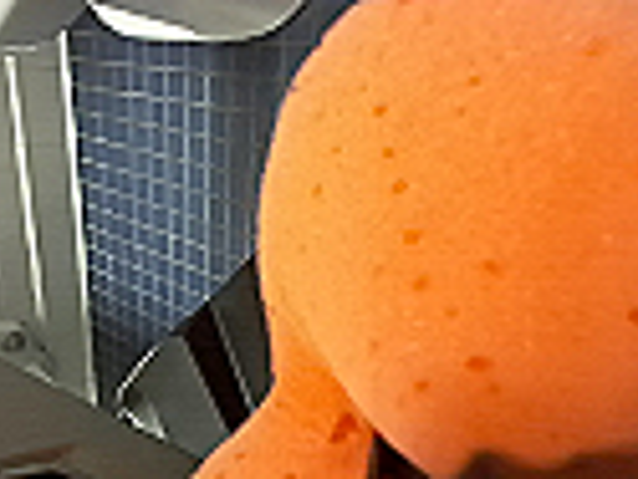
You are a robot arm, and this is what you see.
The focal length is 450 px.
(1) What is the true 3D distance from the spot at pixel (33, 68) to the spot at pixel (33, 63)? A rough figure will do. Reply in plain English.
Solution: Straight line: 1 centimetre.
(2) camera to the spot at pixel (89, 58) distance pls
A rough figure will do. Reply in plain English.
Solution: Approximately 90 centimetres.
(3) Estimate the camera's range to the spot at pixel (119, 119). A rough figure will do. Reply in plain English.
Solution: I'd estimate 90 centimetres.
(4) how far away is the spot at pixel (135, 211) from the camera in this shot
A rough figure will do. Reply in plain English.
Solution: I'd estimate 94 centimetres.
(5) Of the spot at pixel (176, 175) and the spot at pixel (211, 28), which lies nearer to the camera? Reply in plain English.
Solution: The spot at pixel (211, 28) is closer.
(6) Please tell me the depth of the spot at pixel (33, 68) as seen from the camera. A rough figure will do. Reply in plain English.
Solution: I'd say 93 centimetres.
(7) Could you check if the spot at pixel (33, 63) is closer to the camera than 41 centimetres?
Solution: Nope
